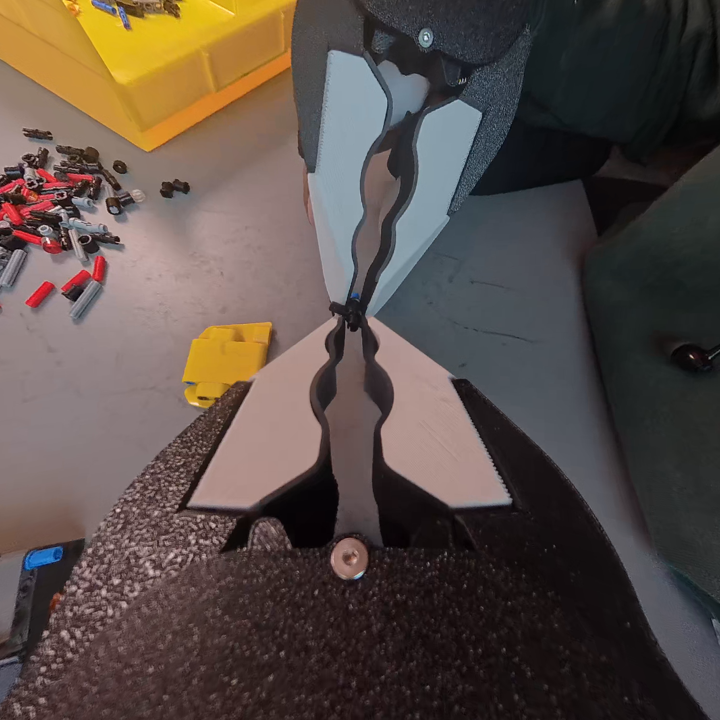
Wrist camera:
How far is pixel (335, 16) from where the picture was taken? A rough figure will do. Answer: 11cm
Looking at this photo, what's the depth of pixel (588, 188)? A rough figure will do. Answer: 27cm
I wonder if pixel (665, 369) is further away from the camera than pixel (532, 217). Answer: no
Find the distance between pixel (533, 342) and the camera. A rough figure will do. Answer: 21cm
Need depth of pixel (628, 57) from the camera. A rough figure will do. Answer: 22cm
Between pixel (636, 263) and pixel (533, 342), how far is it? A rough figure will do. Answer: 7cm
Pixel (532, 217) is how far from pixel (335, 16)? A rough figure will do. Answer: 20cm
